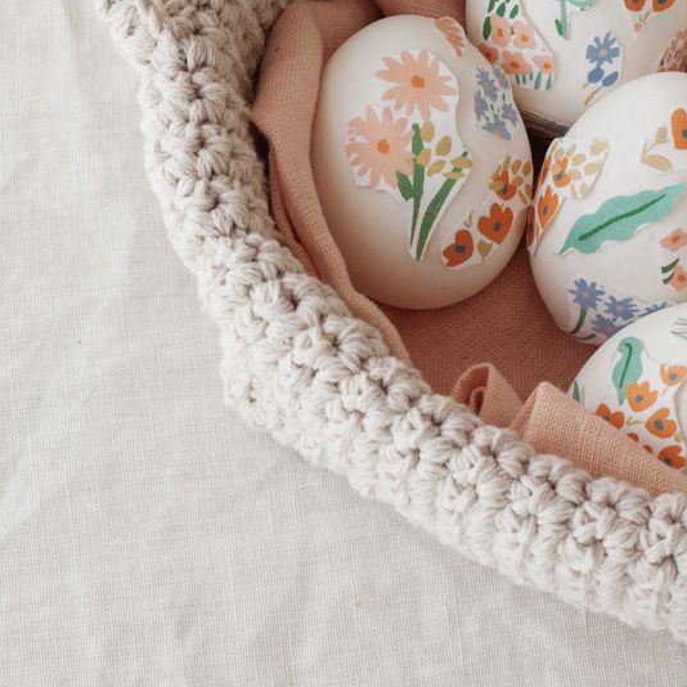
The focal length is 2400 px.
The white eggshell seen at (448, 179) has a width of 4.2cm.
